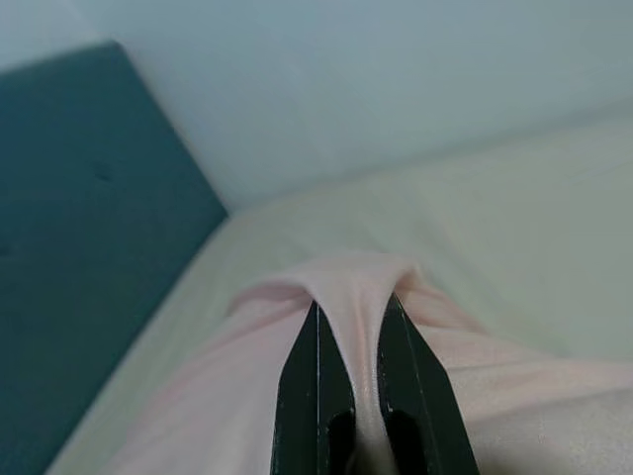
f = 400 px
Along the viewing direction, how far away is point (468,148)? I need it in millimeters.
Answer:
832
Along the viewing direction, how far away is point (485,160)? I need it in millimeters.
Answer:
838
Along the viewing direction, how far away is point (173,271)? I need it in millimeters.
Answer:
882
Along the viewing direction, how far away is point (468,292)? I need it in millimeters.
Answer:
498
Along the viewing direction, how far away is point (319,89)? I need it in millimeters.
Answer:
816
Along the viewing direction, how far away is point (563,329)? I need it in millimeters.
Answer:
395
